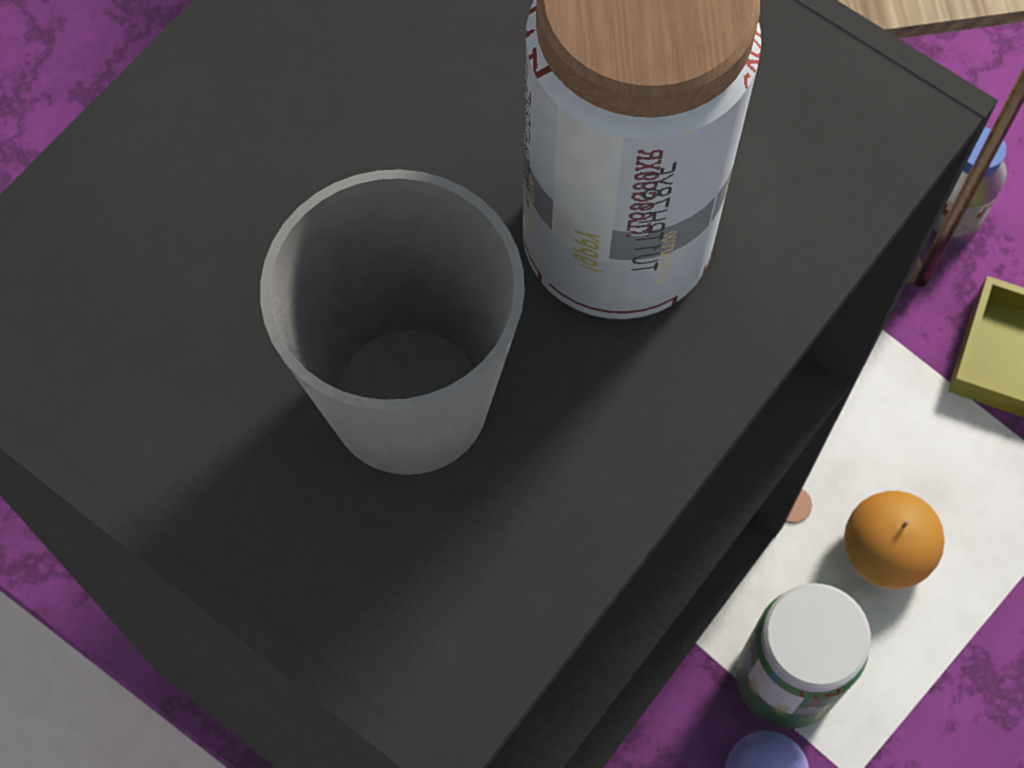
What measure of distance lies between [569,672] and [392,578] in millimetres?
270

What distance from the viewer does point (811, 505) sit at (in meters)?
1.120

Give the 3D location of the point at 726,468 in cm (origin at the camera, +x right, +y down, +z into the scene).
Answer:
(10.6, 4.2, 84.7)

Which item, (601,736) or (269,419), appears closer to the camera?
(269,419)

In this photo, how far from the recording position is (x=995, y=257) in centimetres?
119.0

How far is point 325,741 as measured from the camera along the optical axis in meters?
0.648

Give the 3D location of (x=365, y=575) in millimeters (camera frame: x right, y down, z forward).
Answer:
(-47, 62, 558)

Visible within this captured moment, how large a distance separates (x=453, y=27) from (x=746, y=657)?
20.36 inches

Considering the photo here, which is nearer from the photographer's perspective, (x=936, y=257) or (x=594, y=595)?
(x=594, y=595)

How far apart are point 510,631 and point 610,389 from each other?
90mm

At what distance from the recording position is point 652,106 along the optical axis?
18.17 inches

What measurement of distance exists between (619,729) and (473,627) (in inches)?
20.90

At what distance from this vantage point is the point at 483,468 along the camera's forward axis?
572mm

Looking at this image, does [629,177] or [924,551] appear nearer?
[629,177]

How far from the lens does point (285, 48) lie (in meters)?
0.632

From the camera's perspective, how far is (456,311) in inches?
22.22

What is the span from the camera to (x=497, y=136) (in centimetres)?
61.9

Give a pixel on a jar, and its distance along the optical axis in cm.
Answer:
[803,655], 96.8 cm
